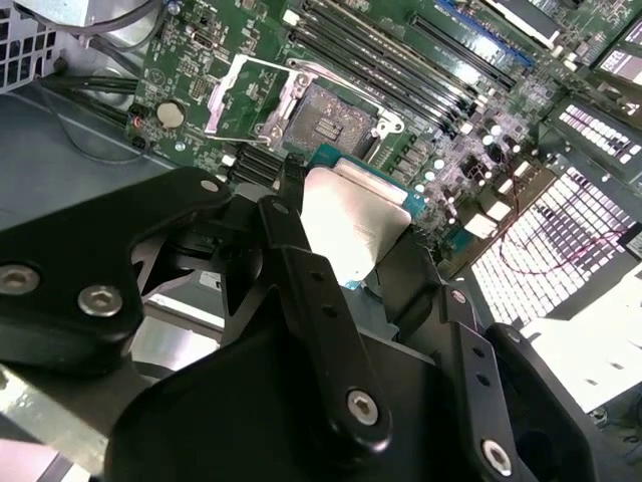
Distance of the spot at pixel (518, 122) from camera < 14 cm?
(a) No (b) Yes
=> (a)
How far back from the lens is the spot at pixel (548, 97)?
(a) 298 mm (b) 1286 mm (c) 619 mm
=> (a)
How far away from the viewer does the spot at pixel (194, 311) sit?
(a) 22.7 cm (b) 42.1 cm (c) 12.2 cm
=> (a)
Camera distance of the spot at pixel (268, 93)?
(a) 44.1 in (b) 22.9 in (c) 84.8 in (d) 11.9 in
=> (d)
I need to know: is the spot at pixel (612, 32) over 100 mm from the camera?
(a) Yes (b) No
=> (a)
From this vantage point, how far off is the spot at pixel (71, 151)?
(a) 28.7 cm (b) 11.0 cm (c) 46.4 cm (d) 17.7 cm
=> (a)
